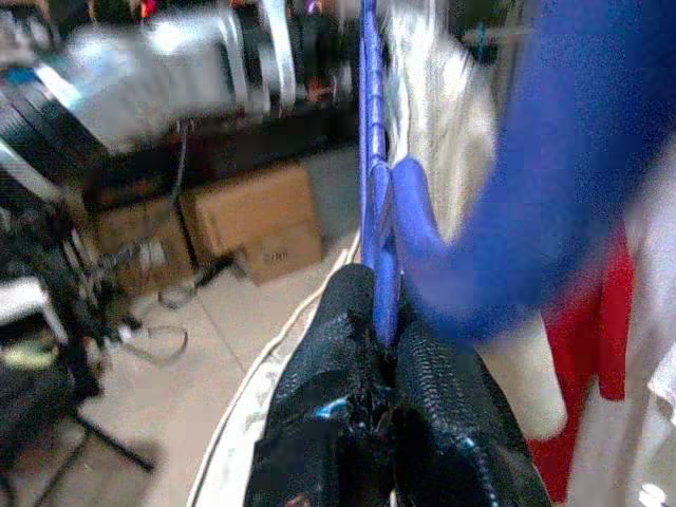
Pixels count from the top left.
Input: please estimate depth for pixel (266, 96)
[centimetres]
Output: approx. 31.3 cm
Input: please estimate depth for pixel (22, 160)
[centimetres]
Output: approx. 26.0 cm
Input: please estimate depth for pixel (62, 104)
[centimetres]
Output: approx. 25.7 cm
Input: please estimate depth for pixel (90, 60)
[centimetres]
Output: approx. 26.1 cm
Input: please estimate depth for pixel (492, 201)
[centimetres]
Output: approx. 5.5 cm
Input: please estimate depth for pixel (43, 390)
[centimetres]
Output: approx. 85.6 cm
